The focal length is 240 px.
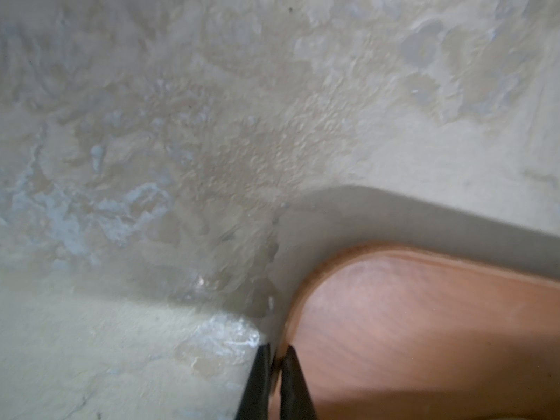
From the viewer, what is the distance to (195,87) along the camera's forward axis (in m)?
0.078

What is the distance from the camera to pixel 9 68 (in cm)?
7.3

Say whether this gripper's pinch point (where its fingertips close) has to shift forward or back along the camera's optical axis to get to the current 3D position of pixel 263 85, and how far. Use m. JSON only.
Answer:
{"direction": "back", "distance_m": 0.017}

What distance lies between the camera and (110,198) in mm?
87

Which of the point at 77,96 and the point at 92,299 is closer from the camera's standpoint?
the point at 77,96

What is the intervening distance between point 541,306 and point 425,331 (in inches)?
2.04

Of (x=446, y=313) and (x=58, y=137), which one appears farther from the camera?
(x=446, y=313)

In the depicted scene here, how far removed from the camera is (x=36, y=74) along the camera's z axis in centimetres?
7.4

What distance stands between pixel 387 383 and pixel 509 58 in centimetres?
13.3

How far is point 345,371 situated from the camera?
0.365 ft

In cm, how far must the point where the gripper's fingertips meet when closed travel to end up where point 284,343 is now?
0.8

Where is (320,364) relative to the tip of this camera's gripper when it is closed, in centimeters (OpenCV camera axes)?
(2.1, 1.8, 1.4)

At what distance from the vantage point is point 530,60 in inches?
3.20

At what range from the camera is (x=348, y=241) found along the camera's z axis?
0.319 ft

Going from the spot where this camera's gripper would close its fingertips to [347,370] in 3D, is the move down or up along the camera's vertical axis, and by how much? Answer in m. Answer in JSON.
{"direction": "down", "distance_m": 0.021}

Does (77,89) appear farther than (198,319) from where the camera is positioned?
No

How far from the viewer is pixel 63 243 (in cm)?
9.1

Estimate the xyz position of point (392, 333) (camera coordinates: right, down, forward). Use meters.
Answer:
(0.050, 0.051, 0.106)

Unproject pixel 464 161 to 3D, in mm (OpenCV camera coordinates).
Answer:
(70, -17, 90)

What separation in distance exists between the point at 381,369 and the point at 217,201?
103mm

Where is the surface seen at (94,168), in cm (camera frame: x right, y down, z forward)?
(-6.7, -1.4, 8.4)

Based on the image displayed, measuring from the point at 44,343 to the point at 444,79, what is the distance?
190 millimetres

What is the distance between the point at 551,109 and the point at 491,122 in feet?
0.072

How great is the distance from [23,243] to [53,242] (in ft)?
0.037

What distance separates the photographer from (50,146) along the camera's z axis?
0.081 meters
